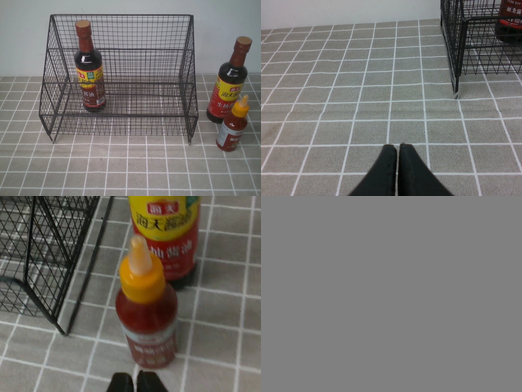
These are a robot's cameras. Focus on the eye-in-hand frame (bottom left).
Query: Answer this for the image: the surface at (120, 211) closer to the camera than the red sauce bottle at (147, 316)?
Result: no
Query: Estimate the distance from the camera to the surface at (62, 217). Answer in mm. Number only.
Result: 481
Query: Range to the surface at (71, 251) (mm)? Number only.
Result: 443
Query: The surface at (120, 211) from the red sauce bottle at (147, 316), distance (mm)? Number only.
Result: 249
